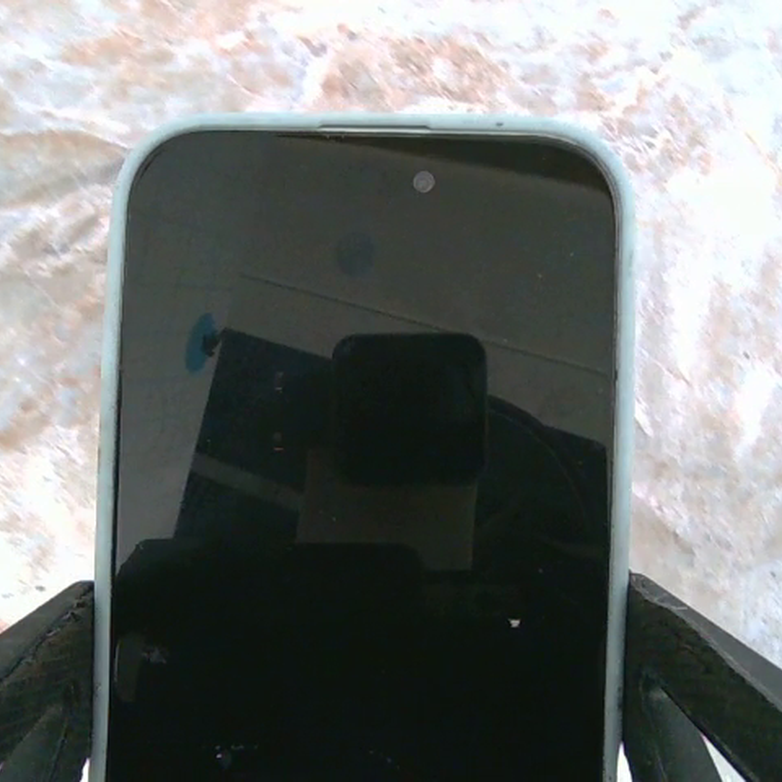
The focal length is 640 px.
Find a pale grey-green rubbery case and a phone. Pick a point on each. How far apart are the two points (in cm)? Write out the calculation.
Pale grey-green rubbery case: pixel (321, 123), depth ≈ 8.9 cm
Phone: pixel (365, 448), depth ≈ 8.7 cm
Gap across the image ≈ 4.6 cm
Depth gap = 8.9 - 8.7 = 0.2 cm
Total distance = sqrt(gap across the image^2 + depth gap^2) = sqrt(4.6^2 + 0.2^2) = 4.6 cm
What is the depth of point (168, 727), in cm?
8.7
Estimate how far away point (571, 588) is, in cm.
8.7
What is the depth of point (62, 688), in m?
0.081
